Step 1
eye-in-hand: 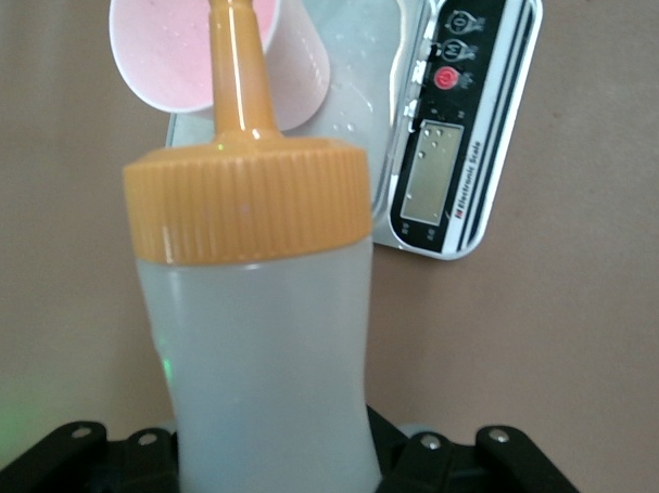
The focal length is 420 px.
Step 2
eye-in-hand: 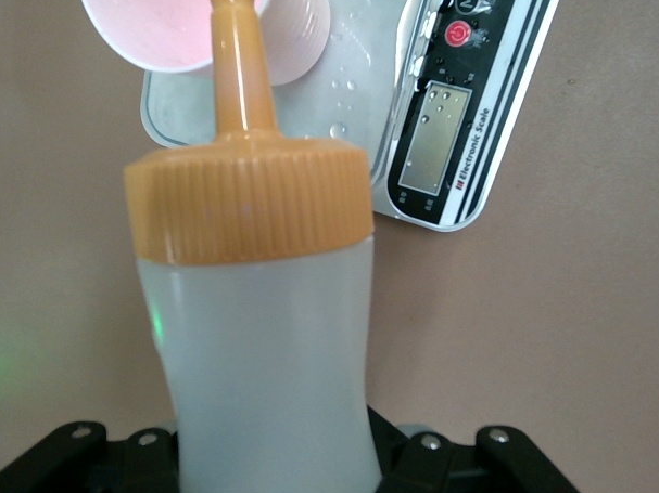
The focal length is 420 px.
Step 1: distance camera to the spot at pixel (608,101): 21.7 centimetres
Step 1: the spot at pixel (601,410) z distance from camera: 22.5 centimetres
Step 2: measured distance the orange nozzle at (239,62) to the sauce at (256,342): 5.4 centimetres
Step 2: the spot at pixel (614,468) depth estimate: 23.9 centimetres
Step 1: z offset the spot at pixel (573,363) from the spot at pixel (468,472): 13.0 centimetres
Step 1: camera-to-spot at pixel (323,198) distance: 7.0 centimetres
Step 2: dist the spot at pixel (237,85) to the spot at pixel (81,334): 33.4 centimetres
